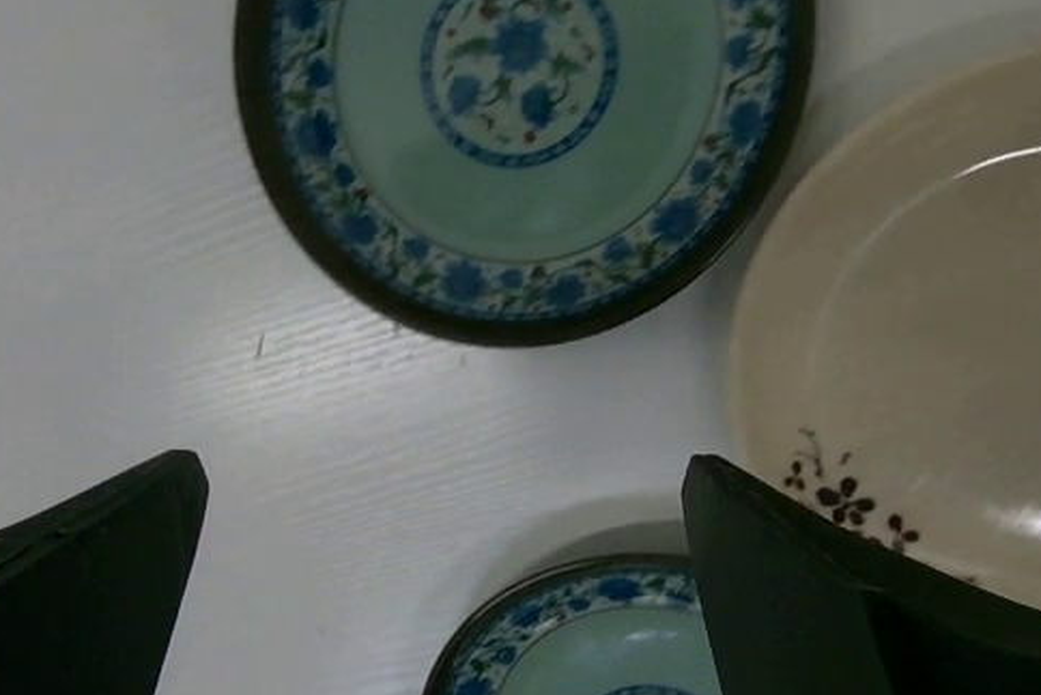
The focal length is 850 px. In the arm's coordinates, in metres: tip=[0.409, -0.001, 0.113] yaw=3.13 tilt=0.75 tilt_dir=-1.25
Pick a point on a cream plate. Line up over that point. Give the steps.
Cream plate: pixel (938, 341)
Where the gripper would land: (557, 377)
Offset right in the picture ~ 0.097 m
Offset up in the picture ~ 0.015 m
Picture right, in the arm's axes = (cos(yaw), sin(yaw)) = (cos(3.13), sin(3.13)) = (-1.000, 0.012)
Picture up, in the arm's axes = (-sin(yaw), cos(yaw)) = (-0.012, -1.000)
Move = offset right * picture right + offset up * picture up = 0.097 * (-1.000, 0.012) + 0.015 * (-0.012, -1.000) = (-0.097, -0.014) m
Goal = tip + move = (0.409, -0.001) + (-0.097, -0.014) = (0.312, -0.015) m
Distance to move = sqrt((-0.097)**2 + (-0.014)**2) = 0.098 m
Lined up to begin with (within 0.02 m)? 0.098 >= 0.02, so no
